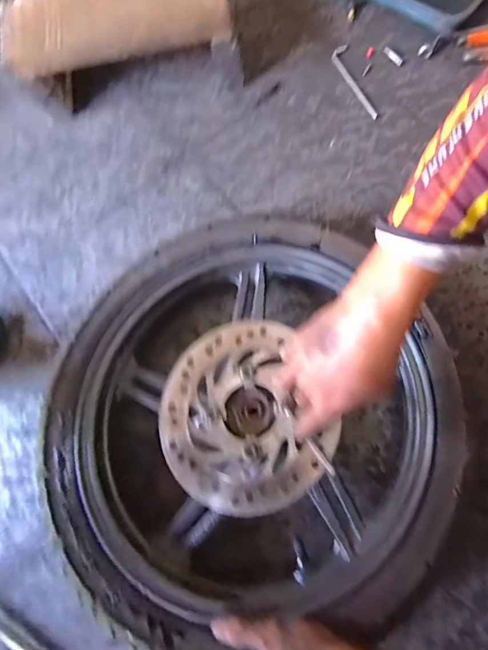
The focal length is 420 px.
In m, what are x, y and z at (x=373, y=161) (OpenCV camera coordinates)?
(0.194, -0.247, 0.562)

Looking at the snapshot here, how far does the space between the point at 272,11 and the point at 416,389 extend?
65.7 cm

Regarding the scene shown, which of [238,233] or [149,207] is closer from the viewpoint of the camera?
[238,233]

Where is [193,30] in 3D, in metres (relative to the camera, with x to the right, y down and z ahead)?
(-0.062, -0.404, 0.540)

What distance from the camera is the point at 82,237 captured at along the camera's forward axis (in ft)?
2.072

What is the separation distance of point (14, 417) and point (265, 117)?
1.731 feet

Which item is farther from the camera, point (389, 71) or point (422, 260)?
point (389, 71)

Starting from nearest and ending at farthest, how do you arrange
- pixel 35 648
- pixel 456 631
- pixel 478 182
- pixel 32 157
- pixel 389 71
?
pixel 478 182 < pixel 456 631 < pixel 35 648 < pixel 389 71 < pixel 32 157

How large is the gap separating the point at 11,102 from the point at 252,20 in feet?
1.321

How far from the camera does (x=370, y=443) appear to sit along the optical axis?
0.492 meters

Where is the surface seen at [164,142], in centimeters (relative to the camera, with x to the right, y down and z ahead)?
(-11.1, -28.4, 63.1)

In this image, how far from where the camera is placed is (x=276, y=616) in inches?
15.91

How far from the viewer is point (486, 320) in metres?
0.484

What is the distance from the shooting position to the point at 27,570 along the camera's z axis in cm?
54.5

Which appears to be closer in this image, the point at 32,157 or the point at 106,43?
the point at 106,43

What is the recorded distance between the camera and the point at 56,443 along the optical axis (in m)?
0.492

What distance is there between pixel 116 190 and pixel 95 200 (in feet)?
0.108

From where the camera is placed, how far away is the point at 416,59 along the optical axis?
1.853ft

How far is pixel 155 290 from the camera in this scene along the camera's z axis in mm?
511

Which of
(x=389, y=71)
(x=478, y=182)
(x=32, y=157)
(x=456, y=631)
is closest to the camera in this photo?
(x=478, y=182)

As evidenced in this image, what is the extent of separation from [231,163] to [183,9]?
8.06 inches

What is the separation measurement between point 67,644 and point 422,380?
463mm

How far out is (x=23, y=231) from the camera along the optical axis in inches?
25.68
